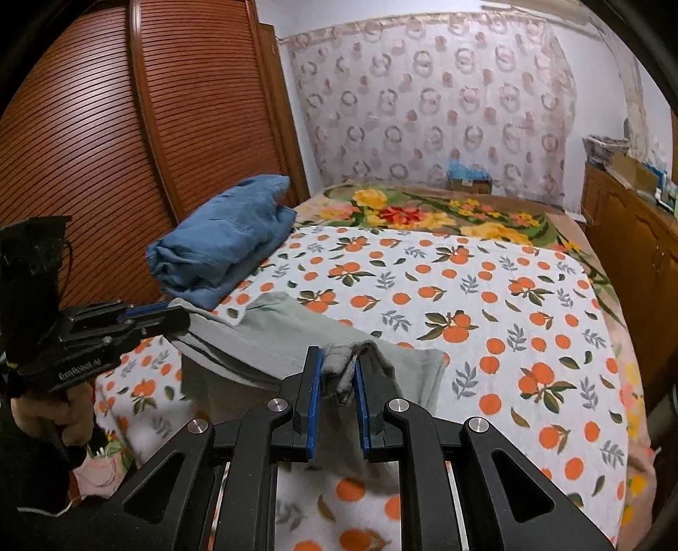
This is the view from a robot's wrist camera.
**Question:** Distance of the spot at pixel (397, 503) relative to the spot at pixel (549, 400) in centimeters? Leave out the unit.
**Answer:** 15.9

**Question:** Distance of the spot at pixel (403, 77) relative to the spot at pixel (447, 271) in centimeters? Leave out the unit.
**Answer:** 186.6

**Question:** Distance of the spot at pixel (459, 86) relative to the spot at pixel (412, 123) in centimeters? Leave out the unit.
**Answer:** 48.0

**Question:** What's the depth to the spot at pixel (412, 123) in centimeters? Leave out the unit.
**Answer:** 159.6

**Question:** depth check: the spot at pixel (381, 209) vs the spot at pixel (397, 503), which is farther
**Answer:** spot at pixel (381, 209)

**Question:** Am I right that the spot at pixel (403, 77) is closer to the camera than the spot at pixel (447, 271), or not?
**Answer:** No.

